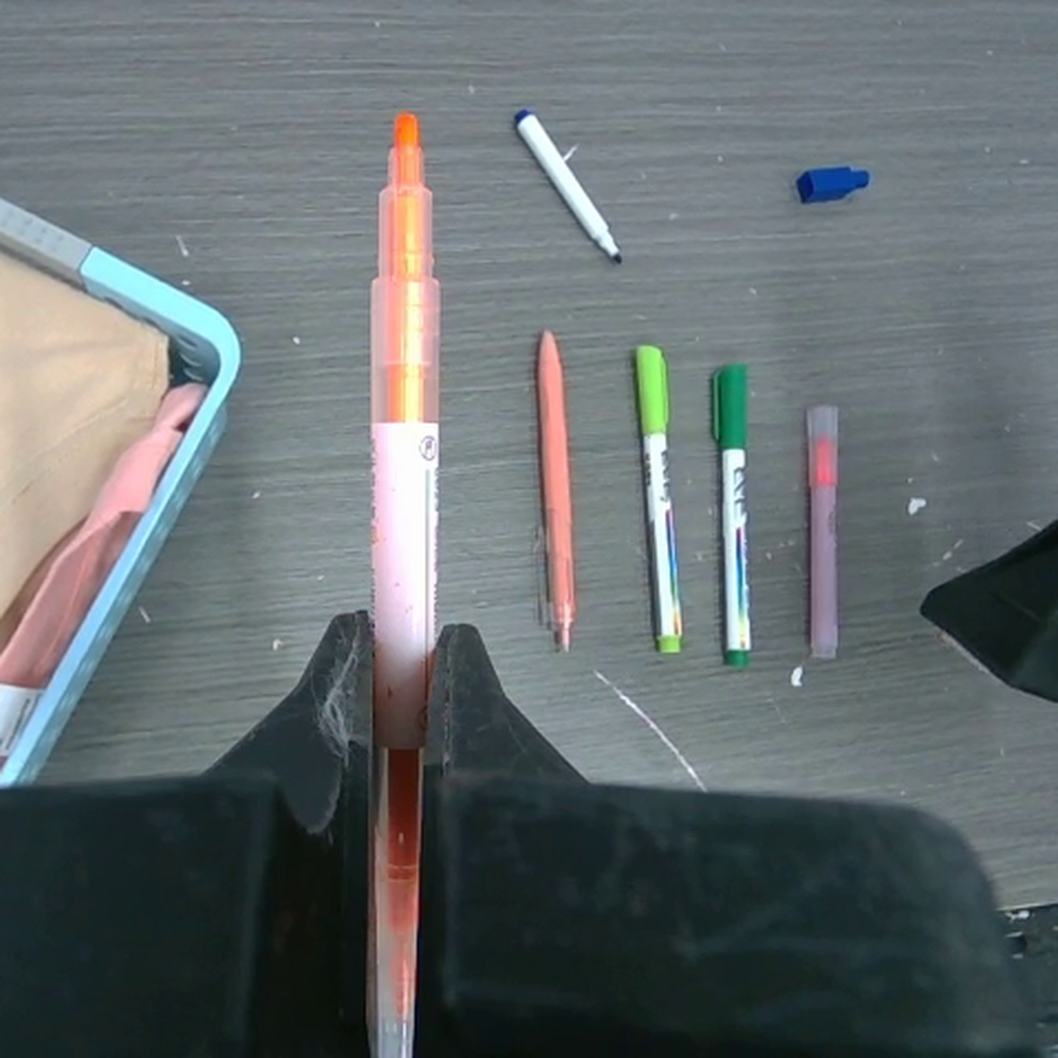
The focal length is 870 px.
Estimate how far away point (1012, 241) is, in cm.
44.7
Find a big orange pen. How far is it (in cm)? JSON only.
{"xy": [402, 292], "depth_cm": 12.1}
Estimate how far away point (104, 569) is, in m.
0.288
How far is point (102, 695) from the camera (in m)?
0.357
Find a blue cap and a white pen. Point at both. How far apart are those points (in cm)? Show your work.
Blue cap: at (818, 186), depth: about 42.4 cm
White pen: at (525, 120), depth: about 41.2 cm
Difference in the image plane: about 15.0 cm
Depth difference = 42.4 - 41.2 = 1.2 cm
Distance = sqrt(difference in the image plane^2 + depth difference^2) = sqrt(15.0^2 + 1.2^2) = 15.0 cm
